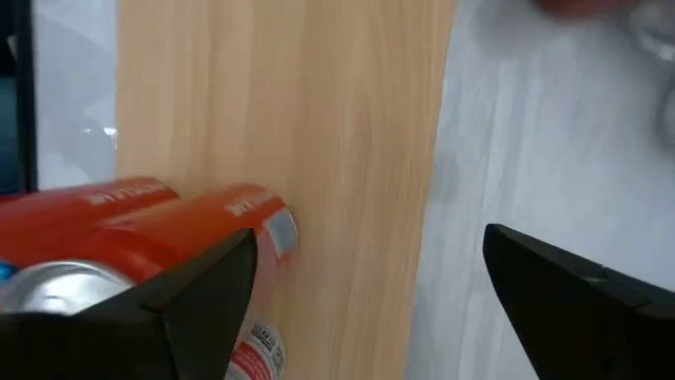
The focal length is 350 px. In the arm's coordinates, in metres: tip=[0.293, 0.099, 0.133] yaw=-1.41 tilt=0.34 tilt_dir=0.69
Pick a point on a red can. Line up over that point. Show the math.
Red can: at (50, 217)
Where the gripper would land: (381, 212)
Error right in the image ~ -0.108 m
Error up in the image ~ 0.008 m
Image right, in the arm's axes = (cos(yaw), sin(yaw)) = (cos(-1.41), sin(-1.41)) = (0.160, -0.987)
Image up, in the arm's axes = (-sin(yaw), cos(yaw)) = (0.987, 0.160)
Move = error right * image right + error up * image up = -0.108 * (0.160, -0.987) + 0.008 * (0.987, 0.160) = (-0.009, 0.108) m
Goal = tip + move = (0.293, 0.099) + (-0.009, 0.108) = (0.284, 0.207) m
Length of the move = sqrt((-0.009)**2 + 0.108**2) = 0.108 m
Lined up already (within 0.02 m)? 0.108 >= 0.02, so no
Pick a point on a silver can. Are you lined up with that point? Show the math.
Silver can: at (57, 286)
Where the gripper would land: (381, 212)
Error right in the image ~ -0.074 m
Error up in the image ~ -0.004 m
Image right, in the arm's axes = (cos(yaw), sin(yaw)) = (cos(-1.41), sin(-1.41)) = (0.160, -0.987)
Image up, in the arm's axes = (-sin(yaw), cos(yaw)) = (0.987, 0.160)
Move = error right * image right + error up * image up = -0.074 * (0.160, -0.987) + (-0.004) * (0.987, 0.160) = (-0.016, 0.072) m
Goal = tip + move = (0.293, 0.099) + (-0.016, 0.072) = (0.277, 0.171) m
Length of the move = sqrt((-0.016)**2 + 0.072**2) = 0.074 m
Lined up (within 0.02 m)? 0.074 >= 0.02, so no
